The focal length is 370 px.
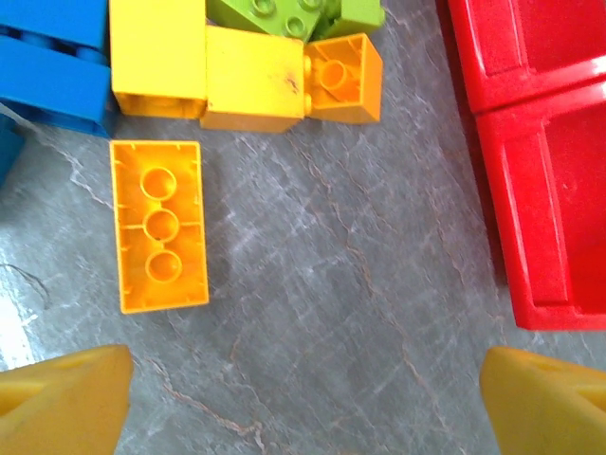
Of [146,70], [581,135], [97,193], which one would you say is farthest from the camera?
[581,135]

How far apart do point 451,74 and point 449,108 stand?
20 mm

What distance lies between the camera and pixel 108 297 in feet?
0.509

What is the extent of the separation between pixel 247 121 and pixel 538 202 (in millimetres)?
147

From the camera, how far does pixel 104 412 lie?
0.270ft

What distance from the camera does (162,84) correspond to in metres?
0.131

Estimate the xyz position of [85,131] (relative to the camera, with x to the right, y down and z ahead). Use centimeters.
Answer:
(-8.6, -3.8, 14.7)

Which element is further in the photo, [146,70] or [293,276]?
[293,276]

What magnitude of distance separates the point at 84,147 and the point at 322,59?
11.0 cm

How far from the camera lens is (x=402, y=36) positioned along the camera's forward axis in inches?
7.96

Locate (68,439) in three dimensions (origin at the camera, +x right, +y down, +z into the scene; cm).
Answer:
(-4.4, 4.0, 7.1)

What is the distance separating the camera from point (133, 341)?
0.521ft

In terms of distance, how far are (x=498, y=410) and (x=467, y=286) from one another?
0.147 m

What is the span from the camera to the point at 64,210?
0.149m

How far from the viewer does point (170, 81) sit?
0.431 ft

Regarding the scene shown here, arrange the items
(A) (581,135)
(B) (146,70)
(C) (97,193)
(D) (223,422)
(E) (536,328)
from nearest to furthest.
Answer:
(B) (146,70) < (C) (97,193) < (D) (223,422) < (E) (536,328) < (A) (581,135)

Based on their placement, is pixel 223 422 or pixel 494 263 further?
pixel 494 263

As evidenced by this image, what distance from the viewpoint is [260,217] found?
177 millimetres

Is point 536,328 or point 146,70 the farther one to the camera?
point 536,328

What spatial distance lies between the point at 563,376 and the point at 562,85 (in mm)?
147

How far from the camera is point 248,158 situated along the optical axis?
0.572 ft

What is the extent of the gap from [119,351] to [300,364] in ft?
0.375

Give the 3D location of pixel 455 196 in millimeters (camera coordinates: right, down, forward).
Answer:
(91, -18, 218)
